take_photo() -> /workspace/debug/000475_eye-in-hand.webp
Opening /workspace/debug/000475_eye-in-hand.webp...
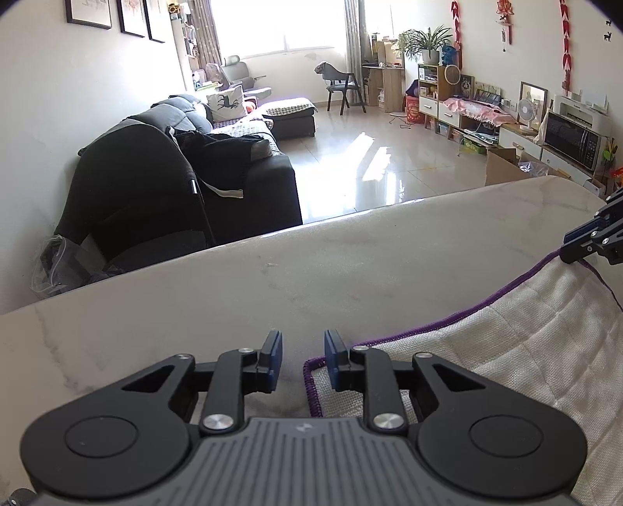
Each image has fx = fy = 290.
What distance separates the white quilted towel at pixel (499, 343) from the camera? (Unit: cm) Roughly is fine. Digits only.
15
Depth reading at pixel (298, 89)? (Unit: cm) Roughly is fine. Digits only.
391
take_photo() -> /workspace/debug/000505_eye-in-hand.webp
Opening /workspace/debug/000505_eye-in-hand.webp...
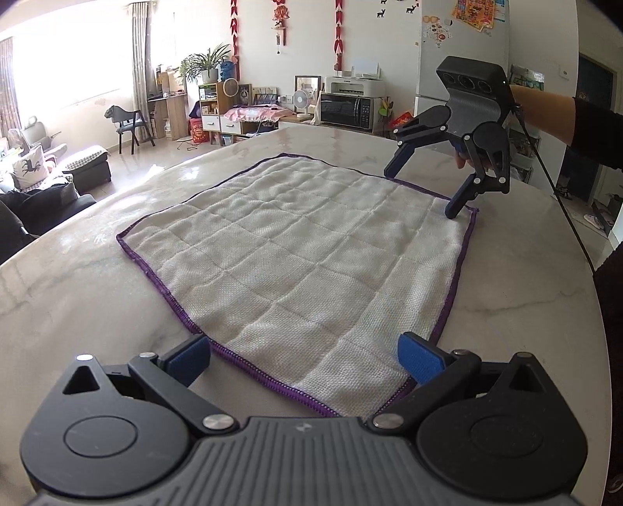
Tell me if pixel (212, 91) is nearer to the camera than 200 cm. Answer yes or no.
No
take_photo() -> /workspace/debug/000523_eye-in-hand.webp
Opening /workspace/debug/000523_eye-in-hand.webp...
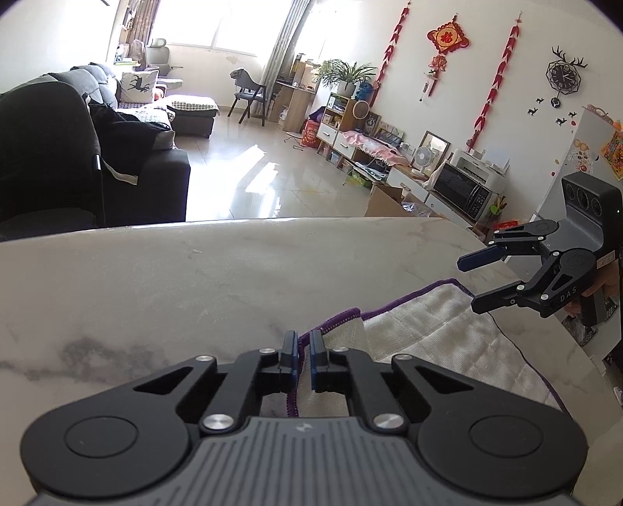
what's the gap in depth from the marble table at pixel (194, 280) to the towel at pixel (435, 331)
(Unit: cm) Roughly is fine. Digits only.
4
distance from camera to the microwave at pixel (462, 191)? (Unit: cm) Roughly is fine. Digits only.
186
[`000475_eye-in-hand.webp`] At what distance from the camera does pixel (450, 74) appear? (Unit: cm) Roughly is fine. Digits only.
226
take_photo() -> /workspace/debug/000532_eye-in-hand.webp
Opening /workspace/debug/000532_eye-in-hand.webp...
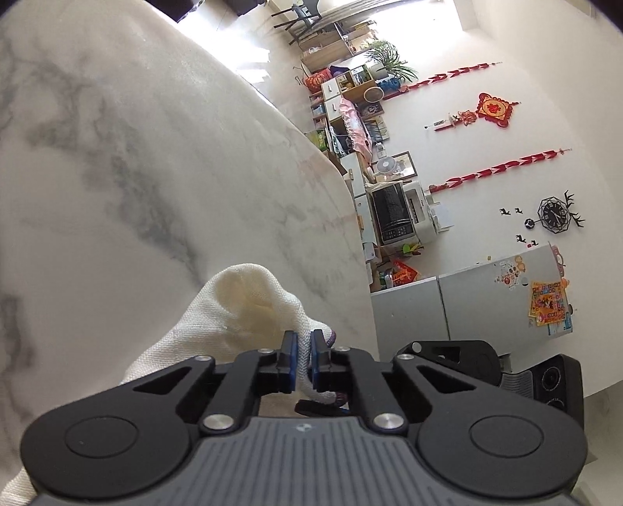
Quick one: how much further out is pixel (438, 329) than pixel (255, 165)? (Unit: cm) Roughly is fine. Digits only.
127
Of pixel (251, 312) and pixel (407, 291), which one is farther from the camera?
pixel (407, 291)
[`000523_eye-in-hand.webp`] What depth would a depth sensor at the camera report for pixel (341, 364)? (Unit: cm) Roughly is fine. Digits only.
10
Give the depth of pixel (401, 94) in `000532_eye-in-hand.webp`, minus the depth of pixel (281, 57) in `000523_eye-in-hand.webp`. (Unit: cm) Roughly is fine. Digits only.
-107
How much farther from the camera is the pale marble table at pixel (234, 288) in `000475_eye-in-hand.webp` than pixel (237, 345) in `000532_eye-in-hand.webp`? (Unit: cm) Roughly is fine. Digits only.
6
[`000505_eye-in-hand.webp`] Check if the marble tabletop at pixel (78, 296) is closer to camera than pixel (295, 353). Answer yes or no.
No
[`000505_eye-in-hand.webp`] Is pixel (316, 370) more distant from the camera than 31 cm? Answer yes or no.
No
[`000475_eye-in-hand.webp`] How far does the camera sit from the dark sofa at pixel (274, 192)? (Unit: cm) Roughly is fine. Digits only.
95
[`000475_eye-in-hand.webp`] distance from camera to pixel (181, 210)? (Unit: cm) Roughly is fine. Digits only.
77
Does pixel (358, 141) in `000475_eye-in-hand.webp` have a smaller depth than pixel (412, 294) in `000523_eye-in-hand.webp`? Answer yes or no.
No
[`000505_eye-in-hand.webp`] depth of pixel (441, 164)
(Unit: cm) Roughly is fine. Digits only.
41
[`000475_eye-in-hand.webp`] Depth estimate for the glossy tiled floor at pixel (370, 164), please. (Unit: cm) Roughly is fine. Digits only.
224
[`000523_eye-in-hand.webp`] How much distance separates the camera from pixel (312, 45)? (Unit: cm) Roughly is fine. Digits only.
363
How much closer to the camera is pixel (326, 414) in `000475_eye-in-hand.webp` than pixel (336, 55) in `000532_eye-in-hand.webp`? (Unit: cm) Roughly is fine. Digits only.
312
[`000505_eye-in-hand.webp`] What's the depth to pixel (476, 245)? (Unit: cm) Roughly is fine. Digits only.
23
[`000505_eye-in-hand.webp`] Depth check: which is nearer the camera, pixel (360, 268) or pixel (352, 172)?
pixel (360, 268)
